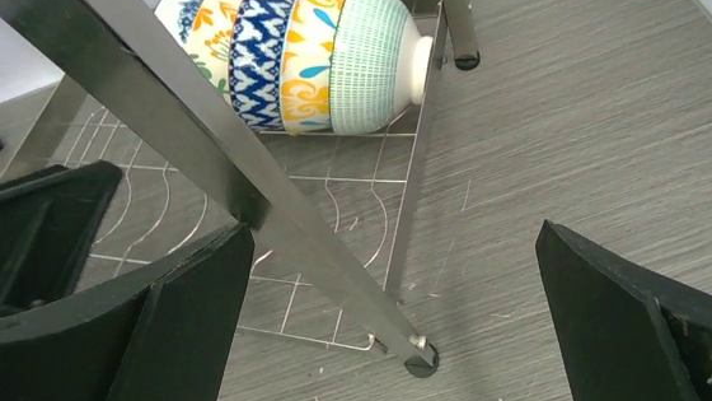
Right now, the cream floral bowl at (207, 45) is 25.8 cm from the gripper tips.
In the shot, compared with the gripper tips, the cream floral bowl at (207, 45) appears higher.
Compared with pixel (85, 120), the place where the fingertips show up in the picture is lower.
